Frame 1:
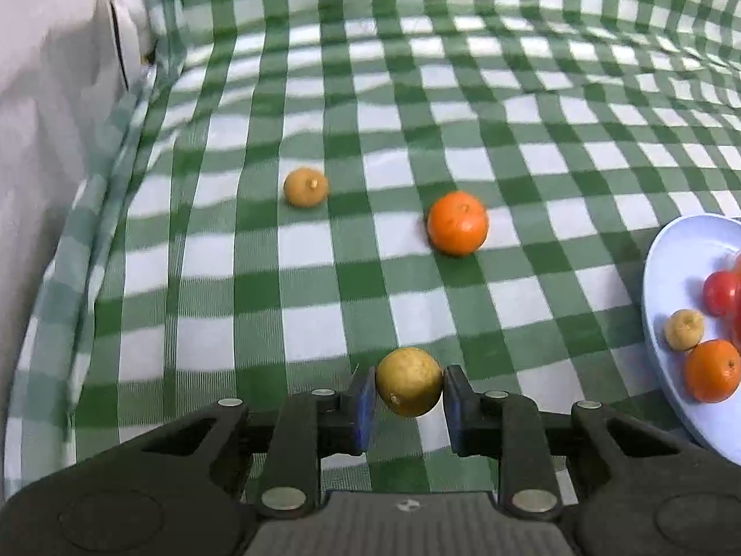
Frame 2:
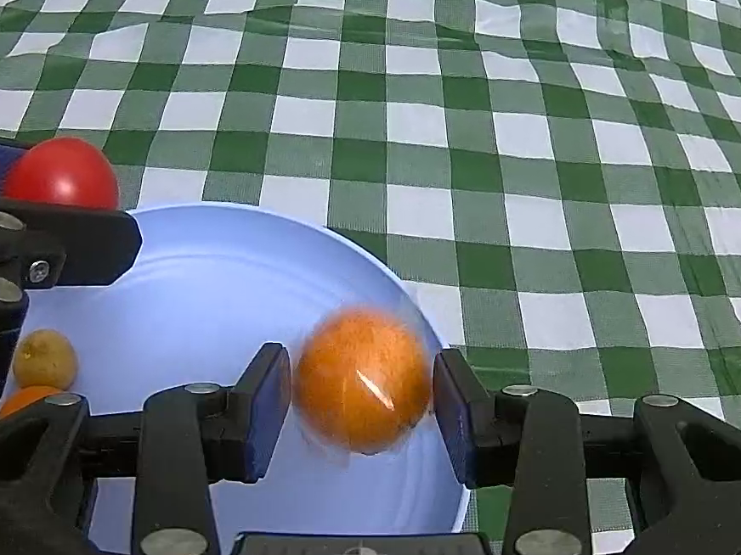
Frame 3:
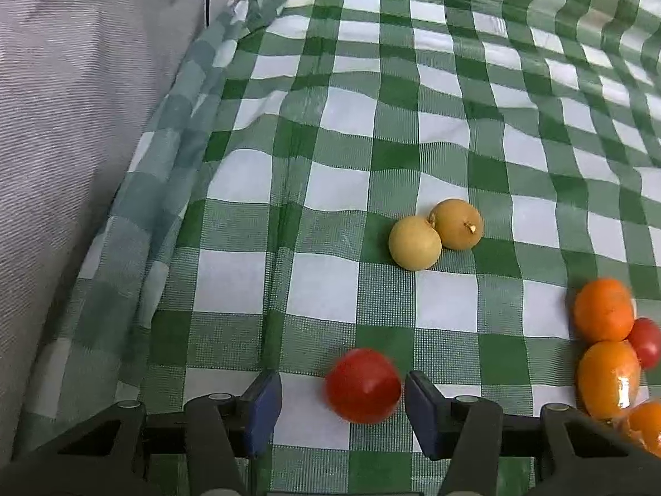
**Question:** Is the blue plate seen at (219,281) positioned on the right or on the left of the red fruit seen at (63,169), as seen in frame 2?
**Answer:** right

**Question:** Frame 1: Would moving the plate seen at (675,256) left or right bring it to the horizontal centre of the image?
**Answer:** left

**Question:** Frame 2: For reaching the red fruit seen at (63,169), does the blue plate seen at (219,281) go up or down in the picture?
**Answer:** up

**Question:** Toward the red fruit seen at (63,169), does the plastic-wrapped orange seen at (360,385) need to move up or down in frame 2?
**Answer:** up

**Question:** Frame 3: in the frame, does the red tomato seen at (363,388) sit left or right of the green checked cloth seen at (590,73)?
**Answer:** left

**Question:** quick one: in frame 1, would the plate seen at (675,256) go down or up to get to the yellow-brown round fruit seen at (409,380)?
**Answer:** down

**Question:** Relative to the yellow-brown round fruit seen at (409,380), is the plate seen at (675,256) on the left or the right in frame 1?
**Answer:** right

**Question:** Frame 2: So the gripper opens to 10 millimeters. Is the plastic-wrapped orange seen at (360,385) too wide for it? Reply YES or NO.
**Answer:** YES

